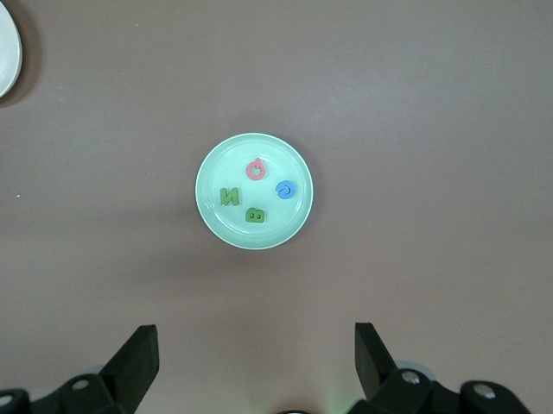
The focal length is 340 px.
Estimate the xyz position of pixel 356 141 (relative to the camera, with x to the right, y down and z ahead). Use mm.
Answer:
(132, -114, 565)

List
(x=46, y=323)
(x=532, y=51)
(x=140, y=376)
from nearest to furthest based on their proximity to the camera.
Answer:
(x=140, y=376) → (x=532, y=51) → (x=46, y=323)

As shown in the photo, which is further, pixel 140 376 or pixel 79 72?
pixel 79 72

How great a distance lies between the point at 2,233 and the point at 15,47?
1.092ft

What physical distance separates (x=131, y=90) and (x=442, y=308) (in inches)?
26.57

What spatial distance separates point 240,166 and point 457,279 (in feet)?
1.44

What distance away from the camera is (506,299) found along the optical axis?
1.979 feet

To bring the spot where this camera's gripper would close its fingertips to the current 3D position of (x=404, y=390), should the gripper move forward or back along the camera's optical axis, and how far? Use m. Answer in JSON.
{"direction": "back", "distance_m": 0.066}

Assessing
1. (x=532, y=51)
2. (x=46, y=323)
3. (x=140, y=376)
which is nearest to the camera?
(x=140, y=376)

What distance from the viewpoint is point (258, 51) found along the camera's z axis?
1.791 feet

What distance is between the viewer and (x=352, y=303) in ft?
2.02

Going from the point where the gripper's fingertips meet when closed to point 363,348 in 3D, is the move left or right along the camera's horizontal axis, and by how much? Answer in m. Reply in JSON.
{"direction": "right", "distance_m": 0.045}

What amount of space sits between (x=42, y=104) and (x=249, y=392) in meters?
0.65

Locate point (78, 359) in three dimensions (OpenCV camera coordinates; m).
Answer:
(-0.399, 0.301, 0.659)

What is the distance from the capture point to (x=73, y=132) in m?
0.58

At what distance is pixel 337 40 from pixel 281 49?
0.301 ft

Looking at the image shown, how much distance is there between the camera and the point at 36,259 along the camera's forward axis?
627mm

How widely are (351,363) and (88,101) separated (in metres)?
0.67

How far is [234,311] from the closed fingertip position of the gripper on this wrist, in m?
0.49

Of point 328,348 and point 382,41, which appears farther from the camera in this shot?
point 328,348

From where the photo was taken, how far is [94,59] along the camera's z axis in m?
0.56

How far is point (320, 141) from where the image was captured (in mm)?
568

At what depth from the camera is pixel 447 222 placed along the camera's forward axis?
583mm

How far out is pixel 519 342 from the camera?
2.023 feet

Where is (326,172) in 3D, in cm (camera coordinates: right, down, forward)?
(8.2, -6.3, 57.6)

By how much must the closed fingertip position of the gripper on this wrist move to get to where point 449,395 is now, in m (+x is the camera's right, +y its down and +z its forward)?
(0.064, -0.002, -0.061)
